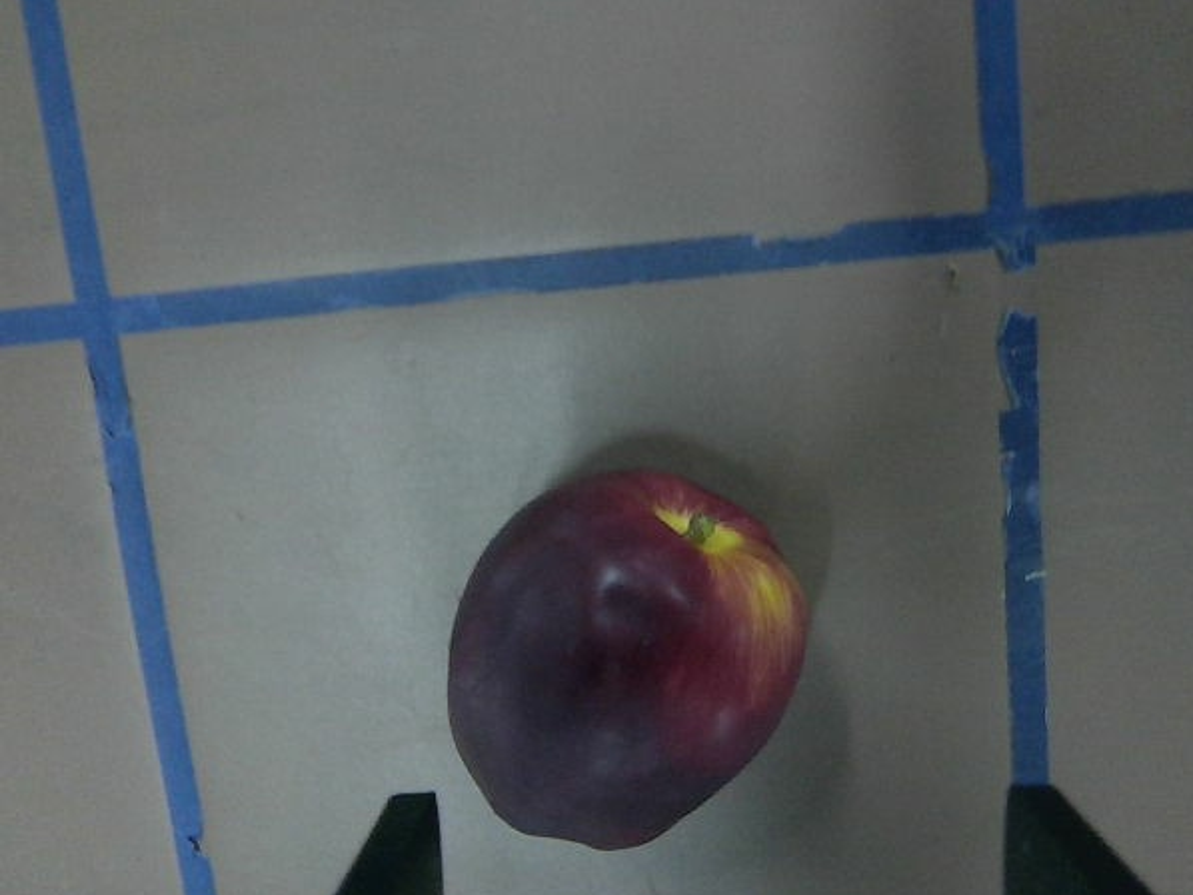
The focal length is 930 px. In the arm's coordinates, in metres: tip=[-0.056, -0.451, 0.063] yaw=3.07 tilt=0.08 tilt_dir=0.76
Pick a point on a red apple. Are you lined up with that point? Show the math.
Red apple: pixel (624, 684)
Spot straight below the gripper: (714, 726)
Gap right in the picture ≈ -0.018 m
Gap up in the picture ≈ 0.010 m
Picture right, in the arm's axes = (cos(yaw), sin(yaw)) = (cos(3.07), sin(3.07)) = (-0.997, 0.072)
Picture up, in the arm's axes = (-sin(yaw), cos(yaw)) = (-0.072, -0.997)
Move = gap right * picture right + gap up * picture up = -0.018 * (-0.997, 0.072) + 0.010 * (-0.072, -0.997) = (0.017, -0.011) m
Target = tip + move = (-0.056, -0.451) + (0.017, -0.011) = (-0.039, -0.462) m
Length of the move = sqrt(0.017^2 + (-0.011)^2) = 0.02025 m
Lined up (within 0.02 m)? 0.02025 >= 0.02, so no
